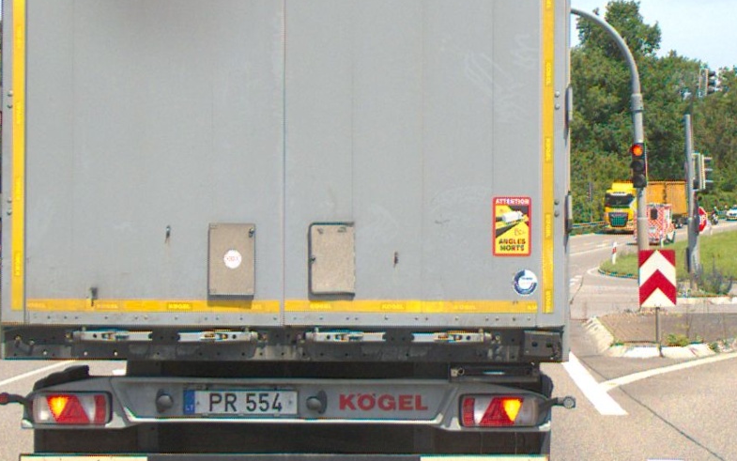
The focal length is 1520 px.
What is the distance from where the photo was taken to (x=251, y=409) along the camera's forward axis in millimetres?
6892

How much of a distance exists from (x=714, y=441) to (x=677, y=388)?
4.42 meters

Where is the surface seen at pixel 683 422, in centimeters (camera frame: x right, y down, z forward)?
(272, 158, 1295)

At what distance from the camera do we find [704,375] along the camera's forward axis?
1730cm

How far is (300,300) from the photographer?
6652 millimetres

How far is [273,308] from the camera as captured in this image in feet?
21.9

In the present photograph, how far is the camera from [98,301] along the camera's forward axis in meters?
6.79

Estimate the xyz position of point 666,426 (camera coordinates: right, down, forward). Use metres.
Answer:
(2.50, 1.57, 12.65)

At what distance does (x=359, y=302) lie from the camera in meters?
6.65

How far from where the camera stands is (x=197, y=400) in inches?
270

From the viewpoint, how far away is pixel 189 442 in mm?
7619

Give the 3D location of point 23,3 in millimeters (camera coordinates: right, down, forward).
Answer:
(-1520, -955, 6749)

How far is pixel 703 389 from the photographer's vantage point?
1589cm
